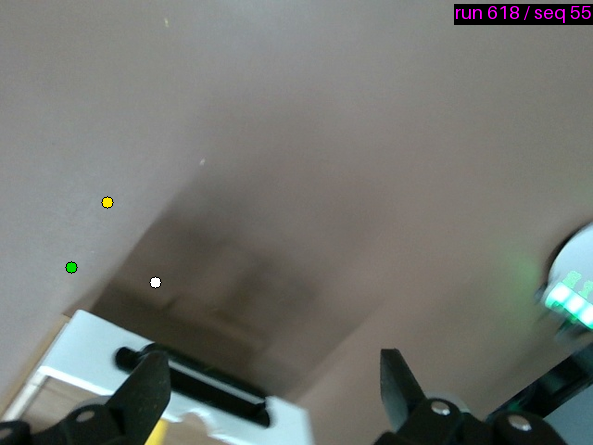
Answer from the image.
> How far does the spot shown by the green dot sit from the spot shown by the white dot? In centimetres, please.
Approx. 10.8 cm.
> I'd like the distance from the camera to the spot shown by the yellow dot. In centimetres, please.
Approx. 44.2 cm.
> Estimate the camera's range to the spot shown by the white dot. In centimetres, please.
Approx. 50.0 cm.
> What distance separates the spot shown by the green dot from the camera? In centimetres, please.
Approx. 47.5 cm.
